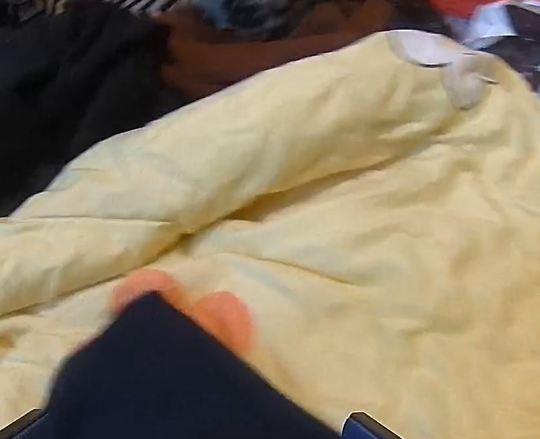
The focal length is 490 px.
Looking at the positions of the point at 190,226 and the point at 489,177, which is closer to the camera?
the point at 190,226

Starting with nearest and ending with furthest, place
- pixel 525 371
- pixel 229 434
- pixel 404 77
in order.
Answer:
pixel 229 434 < pixel 525 371 < pixel 404 77

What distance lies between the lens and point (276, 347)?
216 millimetres

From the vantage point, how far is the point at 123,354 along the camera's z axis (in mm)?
198

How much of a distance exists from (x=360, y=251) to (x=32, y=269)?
16.2cm

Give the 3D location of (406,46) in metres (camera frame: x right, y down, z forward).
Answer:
(0.086, -0.109, 0.287)

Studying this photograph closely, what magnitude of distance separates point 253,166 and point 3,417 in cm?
17.1

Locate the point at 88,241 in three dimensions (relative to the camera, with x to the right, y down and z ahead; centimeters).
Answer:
(-8.9, 0.9, 23.2)

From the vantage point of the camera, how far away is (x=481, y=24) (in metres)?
0.43

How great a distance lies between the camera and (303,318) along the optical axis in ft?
0.74

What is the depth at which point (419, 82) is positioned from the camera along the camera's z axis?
283mm

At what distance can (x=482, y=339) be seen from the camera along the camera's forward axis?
0.23m

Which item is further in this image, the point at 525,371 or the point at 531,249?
the point at 531,249

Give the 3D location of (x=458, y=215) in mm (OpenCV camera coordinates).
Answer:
(108, -5, 267)

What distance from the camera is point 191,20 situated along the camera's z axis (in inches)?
14.51

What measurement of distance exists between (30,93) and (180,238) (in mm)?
117

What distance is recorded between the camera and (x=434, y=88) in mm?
287

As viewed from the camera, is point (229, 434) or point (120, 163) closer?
point (229, 434)

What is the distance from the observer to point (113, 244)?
23.4 centimetres

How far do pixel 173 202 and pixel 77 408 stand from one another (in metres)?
0.11

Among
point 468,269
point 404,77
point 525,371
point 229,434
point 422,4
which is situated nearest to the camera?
point 229,434

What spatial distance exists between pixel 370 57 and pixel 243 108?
8.5 cm

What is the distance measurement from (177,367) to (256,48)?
23.3 centimetres
